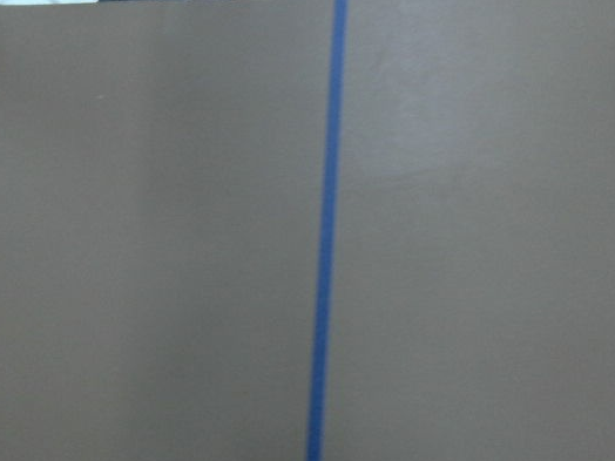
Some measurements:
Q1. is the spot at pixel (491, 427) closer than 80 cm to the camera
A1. Yes.

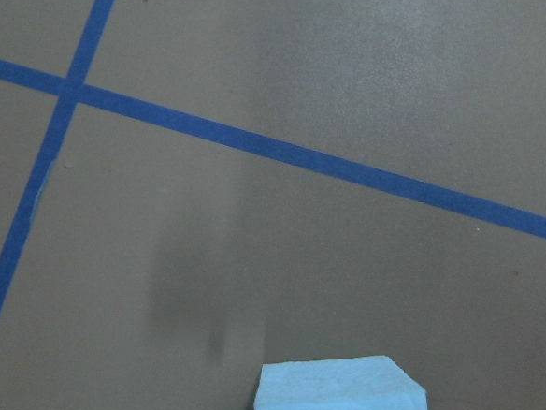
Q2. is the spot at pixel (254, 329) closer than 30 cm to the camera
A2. Yes.

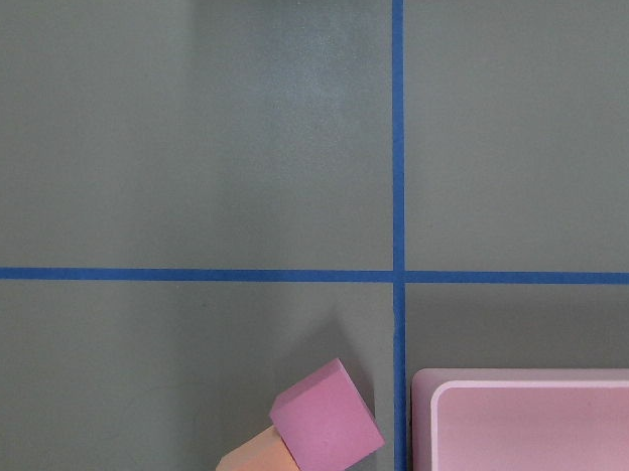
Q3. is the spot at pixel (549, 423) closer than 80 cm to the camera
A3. Yes.

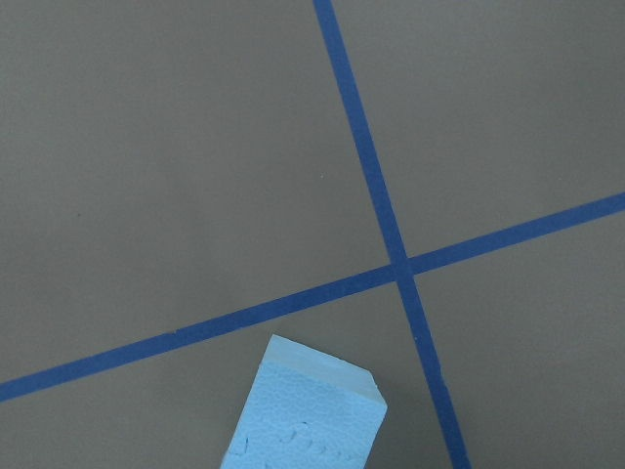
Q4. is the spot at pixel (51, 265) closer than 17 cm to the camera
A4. No.

